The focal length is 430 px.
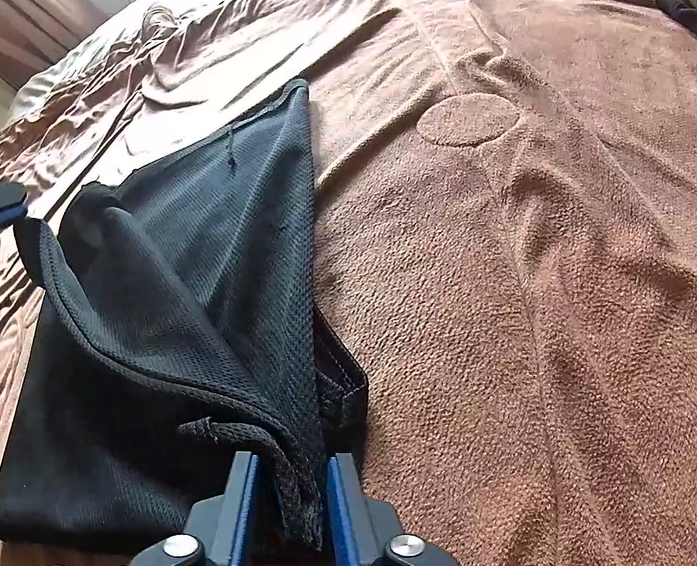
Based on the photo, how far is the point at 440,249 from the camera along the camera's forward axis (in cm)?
18.8

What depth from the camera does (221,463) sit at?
0.482 feet

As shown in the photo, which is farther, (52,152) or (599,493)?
(52,152)

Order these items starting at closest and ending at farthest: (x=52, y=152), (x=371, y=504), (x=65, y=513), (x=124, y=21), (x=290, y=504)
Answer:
(x=371, y=504), (x=290, y=504), (x=65, y=513), (x=52, y=152), (x=124, y=21)

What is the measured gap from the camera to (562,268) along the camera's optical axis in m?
0.160

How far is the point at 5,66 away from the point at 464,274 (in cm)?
192.1

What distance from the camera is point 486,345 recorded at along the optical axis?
0.154 meters

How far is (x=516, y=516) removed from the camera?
0.113m

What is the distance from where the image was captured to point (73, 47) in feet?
3.903

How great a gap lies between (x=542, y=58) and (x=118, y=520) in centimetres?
35.6

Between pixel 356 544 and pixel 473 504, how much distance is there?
65 mm

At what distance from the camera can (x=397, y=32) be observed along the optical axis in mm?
337

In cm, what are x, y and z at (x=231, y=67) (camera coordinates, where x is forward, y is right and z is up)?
(47.1, -13.1, 27.3)

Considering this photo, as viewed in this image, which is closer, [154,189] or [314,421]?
[314,421]

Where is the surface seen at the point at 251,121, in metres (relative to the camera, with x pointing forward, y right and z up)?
(0.313, -0.070, 0.128)

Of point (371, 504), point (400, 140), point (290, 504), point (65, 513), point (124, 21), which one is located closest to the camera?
point (371, 504)

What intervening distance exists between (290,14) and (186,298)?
47.9cm

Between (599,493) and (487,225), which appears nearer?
(599,493)

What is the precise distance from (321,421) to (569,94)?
22.3cm

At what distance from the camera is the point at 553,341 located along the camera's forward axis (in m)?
0.138

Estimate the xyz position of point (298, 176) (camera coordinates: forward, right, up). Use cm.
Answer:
(23.8, -2.7, 6.1)

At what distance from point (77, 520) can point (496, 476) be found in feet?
0.635

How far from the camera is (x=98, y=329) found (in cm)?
18.6
